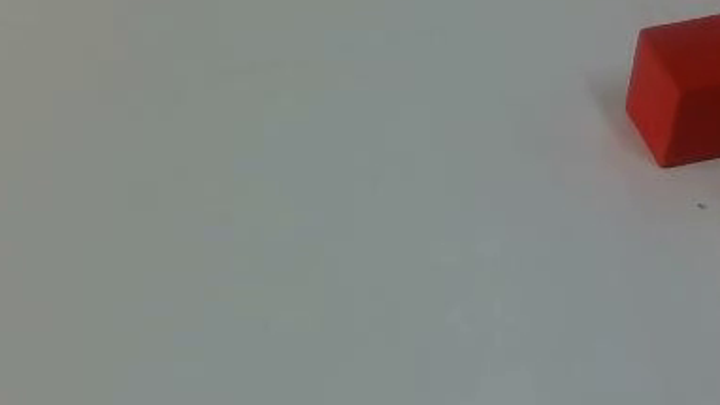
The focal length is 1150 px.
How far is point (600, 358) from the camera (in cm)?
49.0
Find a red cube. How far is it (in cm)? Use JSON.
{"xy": [698, 87], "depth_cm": 52.4}
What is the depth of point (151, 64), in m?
0.648
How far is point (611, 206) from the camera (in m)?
0.548
